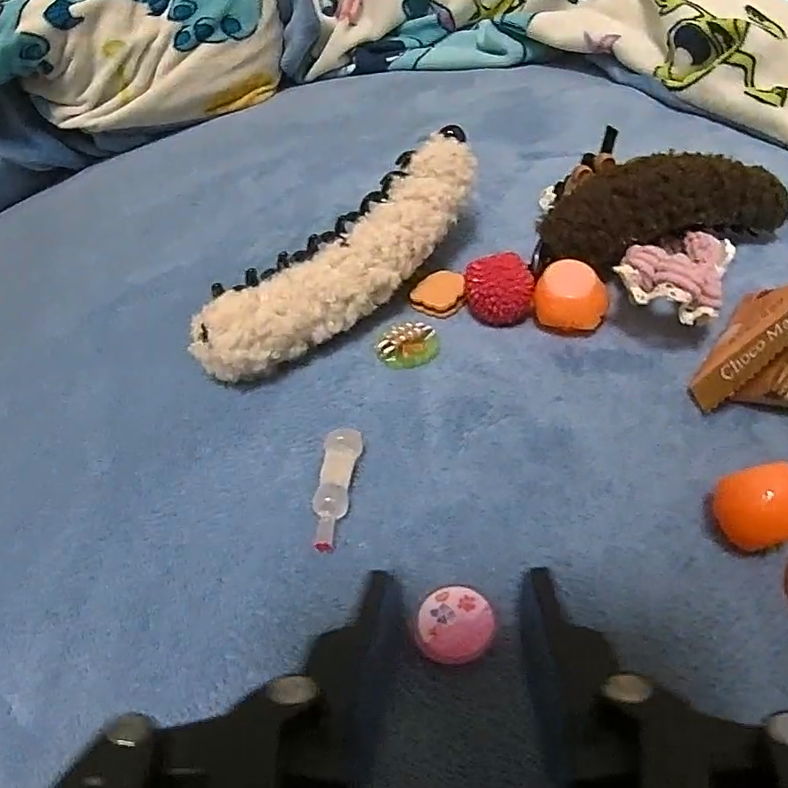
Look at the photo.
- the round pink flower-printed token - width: 2 cm.
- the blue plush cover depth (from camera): 13 cm.
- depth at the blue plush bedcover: 17 cm.
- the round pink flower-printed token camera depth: 11 cm.
